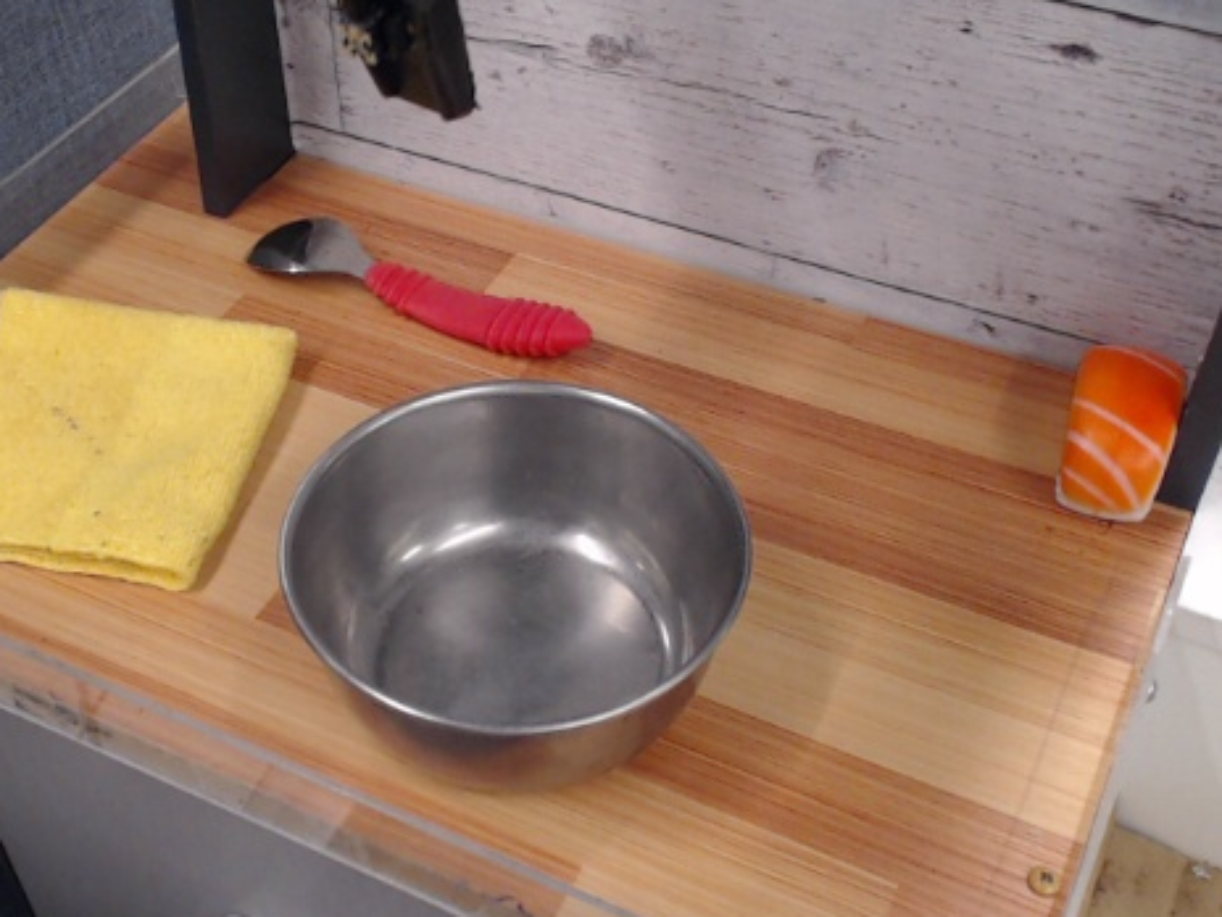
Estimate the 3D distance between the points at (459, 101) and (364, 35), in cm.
4.2
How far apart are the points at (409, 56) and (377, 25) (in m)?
0.02
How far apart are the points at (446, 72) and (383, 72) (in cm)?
2.7
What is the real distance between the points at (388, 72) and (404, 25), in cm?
3.6
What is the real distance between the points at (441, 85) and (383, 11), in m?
0.03
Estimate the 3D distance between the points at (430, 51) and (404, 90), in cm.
3.6
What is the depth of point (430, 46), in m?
0.39
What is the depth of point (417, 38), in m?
0.39
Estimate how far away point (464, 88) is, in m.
0.42
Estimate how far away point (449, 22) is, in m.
0.39
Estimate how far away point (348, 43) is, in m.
0.39
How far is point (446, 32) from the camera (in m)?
0.40
